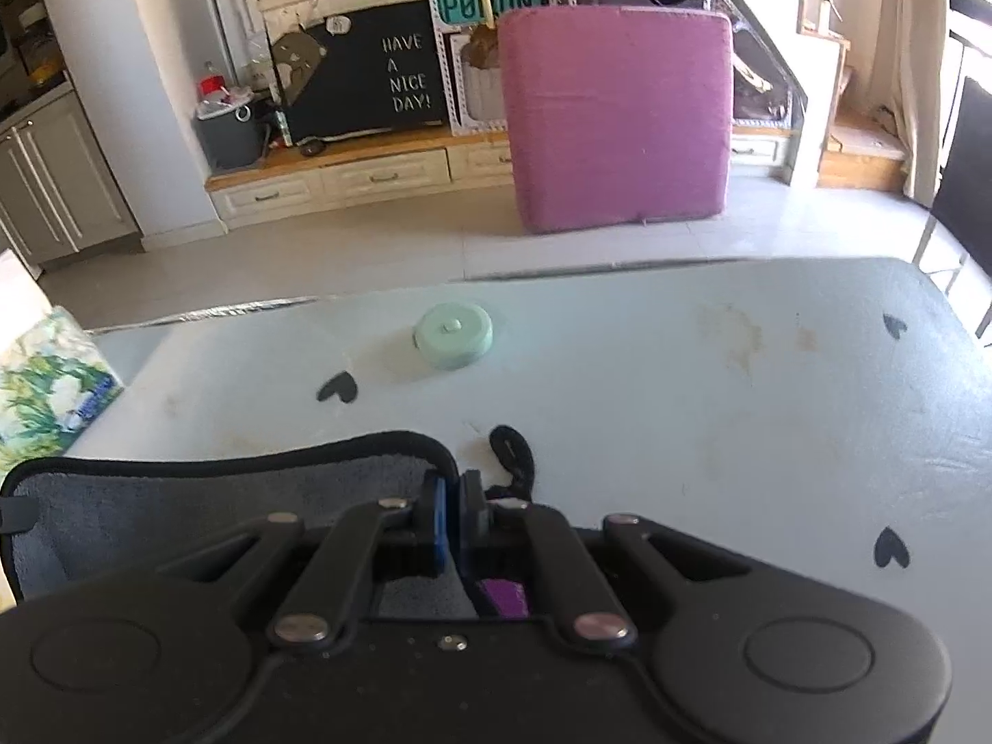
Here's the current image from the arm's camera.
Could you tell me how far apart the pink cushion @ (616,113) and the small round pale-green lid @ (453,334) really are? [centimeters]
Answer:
Approx. 134.2 cm
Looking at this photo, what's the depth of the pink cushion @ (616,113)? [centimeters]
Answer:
Approx. 135.0 cm
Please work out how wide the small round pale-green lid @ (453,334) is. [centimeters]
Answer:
Approx. 5.0 cm
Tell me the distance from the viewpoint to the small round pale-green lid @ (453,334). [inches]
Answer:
Approx. 12.6 in
